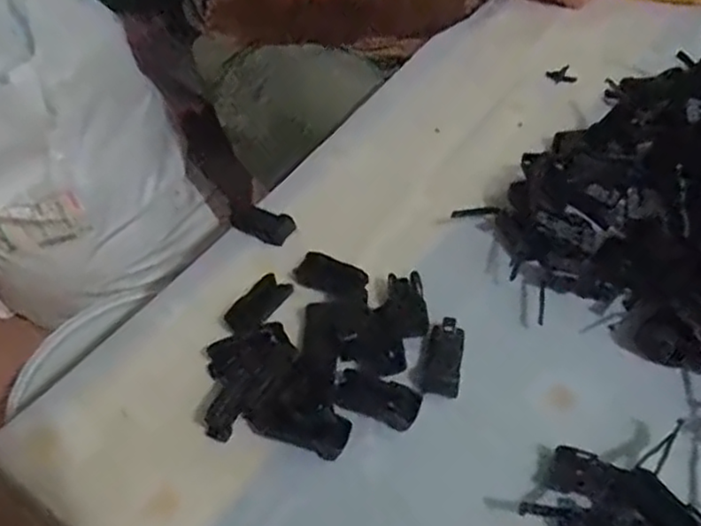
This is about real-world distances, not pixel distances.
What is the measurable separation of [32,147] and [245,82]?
0.28 m

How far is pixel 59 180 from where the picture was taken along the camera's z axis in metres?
0.91

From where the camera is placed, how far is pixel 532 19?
68.2 cm

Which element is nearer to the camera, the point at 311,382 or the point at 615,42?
the point at 311,382

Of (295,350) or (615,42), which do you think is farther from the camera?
(615,42)

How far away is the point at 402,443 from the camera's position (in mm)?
368

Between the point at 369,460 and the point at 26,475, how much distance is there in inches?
6.93

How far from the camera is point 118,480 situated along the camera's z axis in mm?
355

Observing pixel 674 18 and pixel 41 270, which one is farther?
pixel 41 270

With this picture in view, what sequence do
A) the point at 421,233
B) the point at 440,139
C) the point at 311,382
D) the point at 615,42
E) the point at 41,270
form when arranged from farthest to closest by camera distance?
the point at 41,270, the point at 615,42, the point at 440,139, the point at 421,233, the point at 311,382

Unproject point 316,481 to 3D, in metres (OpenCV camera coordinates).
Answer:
(-0.018, 0.112, 0.354)

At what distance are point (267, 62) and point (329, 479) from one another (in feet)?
2.04

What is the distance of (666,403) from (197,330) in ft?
0.89

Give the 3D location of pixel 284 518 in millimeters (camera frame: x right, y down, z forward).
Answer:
(-33, 126, 340)

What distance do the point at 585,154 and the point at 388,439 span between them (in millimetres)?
264

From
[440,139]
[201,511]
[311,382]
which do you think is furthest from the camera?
[440,139]

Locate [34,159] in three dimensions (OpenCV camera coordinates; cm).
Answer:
(-40.5, -13.2, 88.4)

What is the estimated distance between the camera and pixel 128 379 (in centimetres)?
39.5

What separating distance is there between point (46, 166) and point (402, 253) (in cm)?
62.1

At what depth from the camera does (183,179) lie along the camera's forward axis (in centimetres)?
110.5

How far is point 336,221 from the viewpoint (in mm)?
484

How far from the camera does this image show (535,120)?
0.57 metres

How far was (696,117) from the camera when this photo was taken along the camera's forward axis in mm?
487
